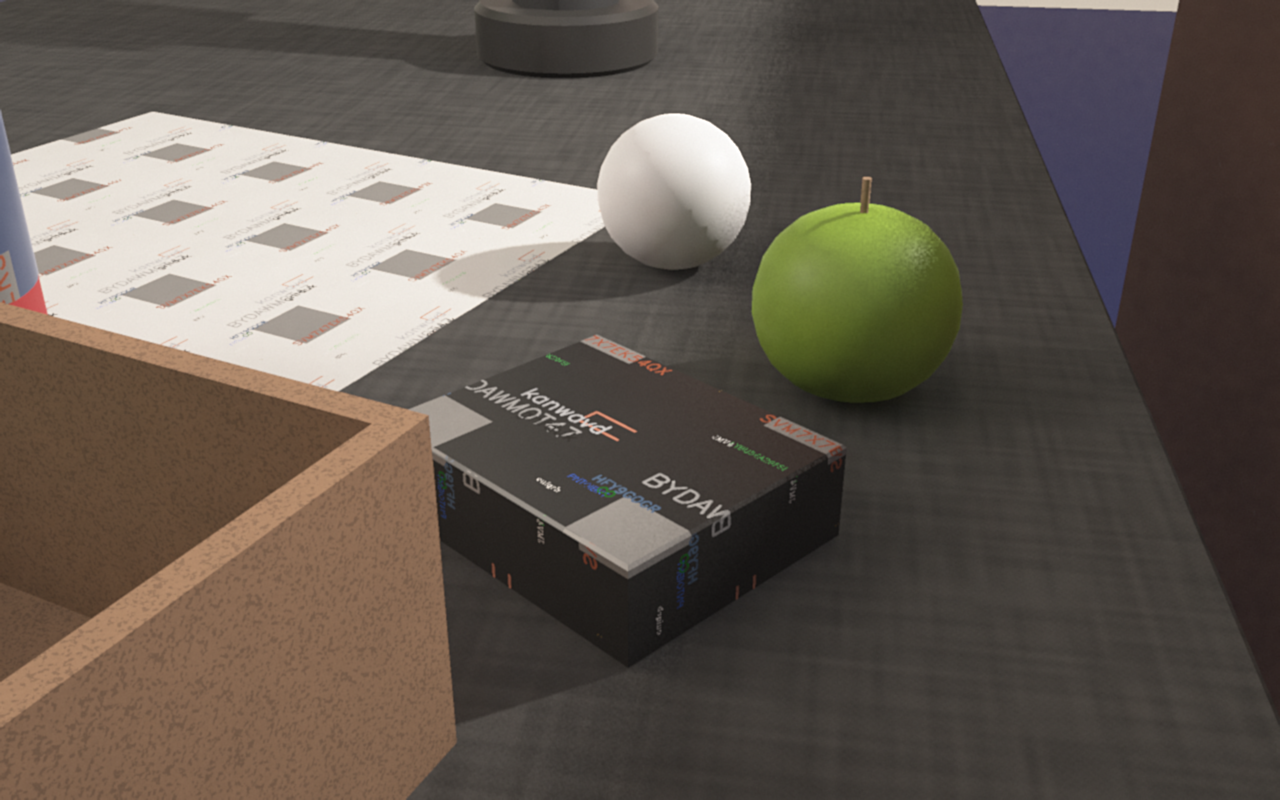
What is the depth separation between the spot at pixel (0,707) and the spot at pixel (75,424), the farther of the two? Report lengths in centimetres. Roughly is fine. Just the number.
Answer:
10
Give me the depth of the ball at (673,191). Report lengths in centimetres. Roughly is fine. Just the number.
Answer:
44
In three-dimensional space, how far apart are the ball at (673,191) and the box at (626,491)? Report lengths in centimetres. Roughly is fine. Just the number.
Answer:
18
